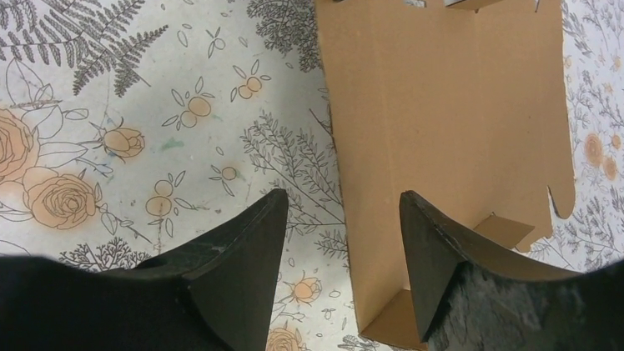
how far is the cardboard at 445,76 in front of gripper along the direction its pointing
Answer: About 152 mm.
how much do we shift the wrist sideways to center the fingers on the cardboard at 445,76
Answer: Right by 82 mm.
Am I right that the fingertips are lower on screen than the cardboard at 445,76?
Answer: Yes.
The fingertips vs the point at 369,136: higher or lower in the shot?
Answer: Lower.
